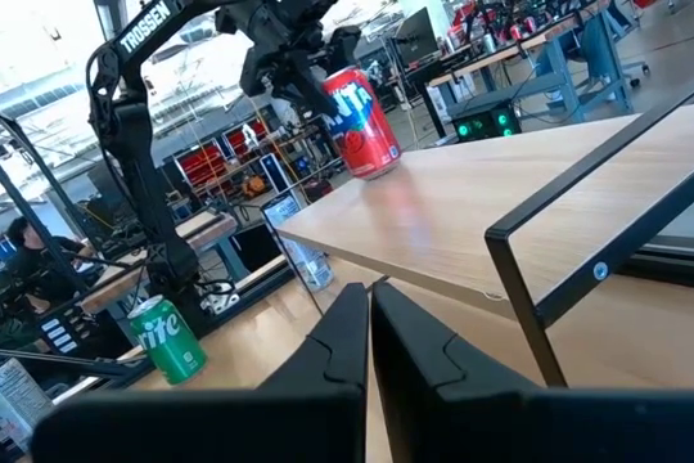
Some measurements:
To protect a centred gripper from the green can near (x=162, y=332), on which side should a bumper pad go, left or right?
Left
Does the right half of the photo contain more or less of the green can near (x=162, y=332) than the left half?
Less
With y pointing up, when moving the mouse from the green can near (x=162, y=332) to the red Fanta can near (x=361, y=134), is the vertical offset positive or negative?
Positive
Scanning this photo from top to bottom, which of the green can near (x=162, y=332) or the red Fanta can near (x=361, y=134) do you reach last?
The green can
